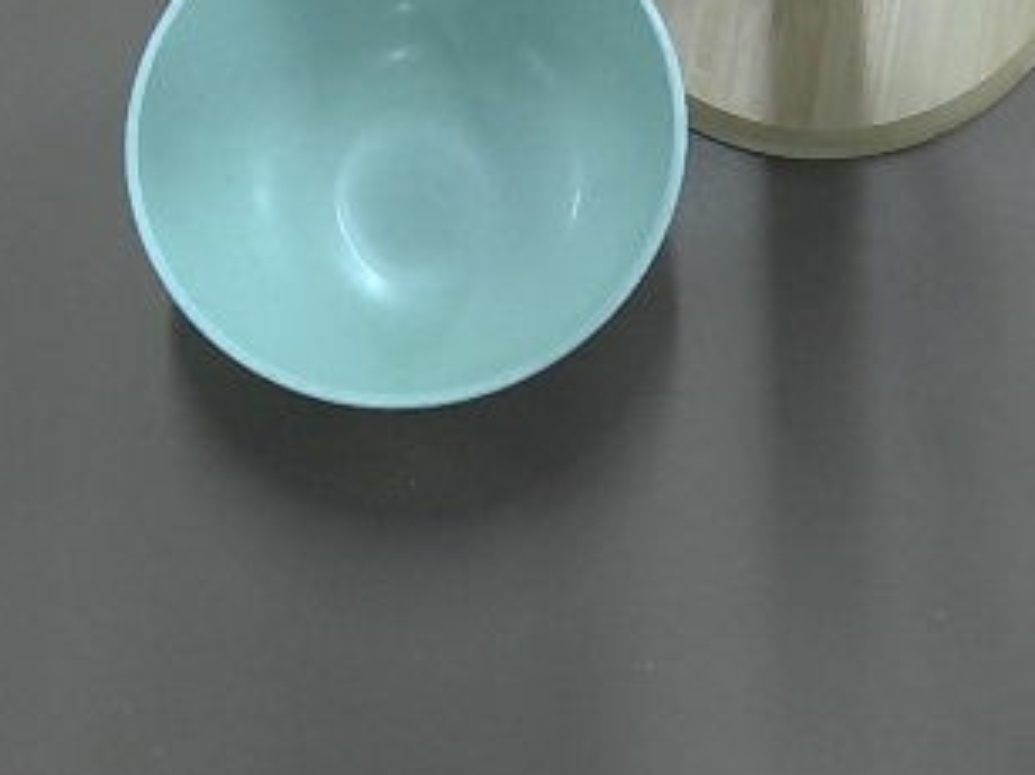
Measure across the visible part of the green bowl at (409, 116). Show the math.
Physical size ≈ 13.5 cm
Opposite edges: (126, 139), (686, 139)
Size in the image = 686 - 126 = 560 px
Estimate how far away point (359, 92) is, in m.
0.421
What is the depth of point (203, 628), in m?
0.406
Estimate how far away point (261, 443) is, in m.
0.416
